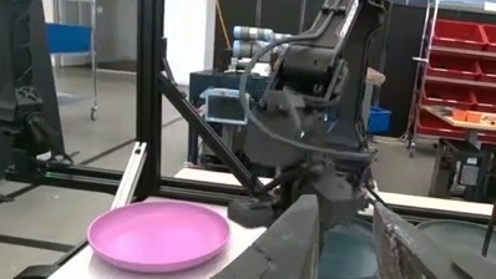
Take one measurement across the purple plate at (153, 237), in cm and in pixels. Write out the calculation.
True size: about 18.5 cm
Edges: (87, 237), (228, 237)
Apparent size = 228 - 87 = 141 px
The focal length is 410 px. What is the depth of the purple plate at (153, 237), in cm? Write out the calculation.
Distance = focal length * true size / apparent size = 410 * 18.5 / 141 = 53.8 cm
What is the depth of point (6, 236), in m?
2.017
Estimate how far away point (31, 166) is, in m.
0.743
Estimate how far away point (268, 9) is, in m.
4.472
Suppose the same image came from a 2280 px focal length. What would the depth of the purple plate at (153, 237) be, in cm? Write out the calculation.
Distance = focal length * true size / apparent size = 2280 * 18.5 / 141 = 299.1 cm
